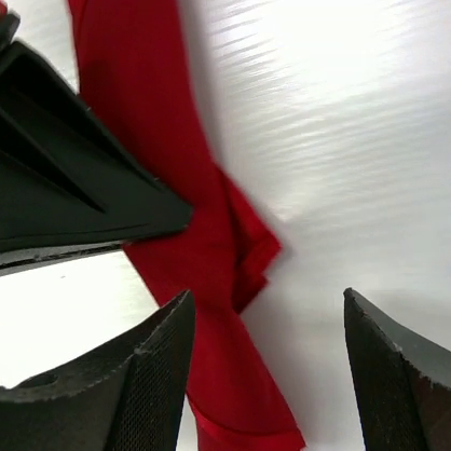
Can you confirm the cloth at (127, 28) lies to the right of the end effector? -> No
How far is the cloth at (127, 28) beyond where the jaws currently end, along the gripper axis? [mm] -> 100 mm along the approach axis.
